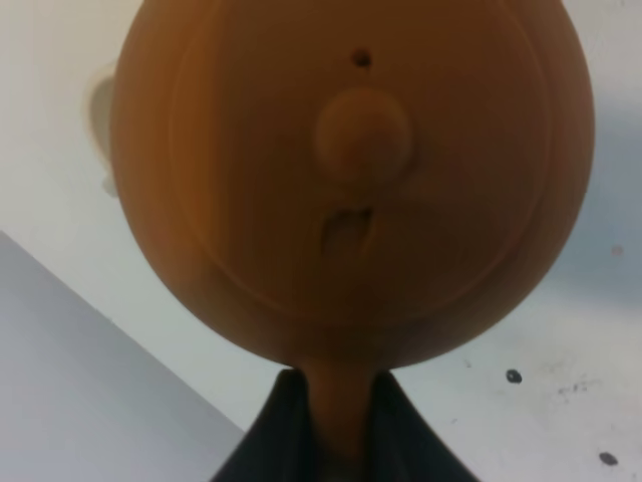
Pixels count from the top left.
### Find the depth of the brown teapot at pixel (352, 182). Measure in inches. Reply in plain English.
I'd estimate 3.5 in.

### I'd like the distance from the camera to the surface at (243, 112). Measure in inches. Reply in plain English.
The camera is 3.5 in from the surface at (243, 112).

### If I'm looking through this camera, how far away is the surface at (25, 56) in inches? Reply in plain English.
Roughly 10.9 in.

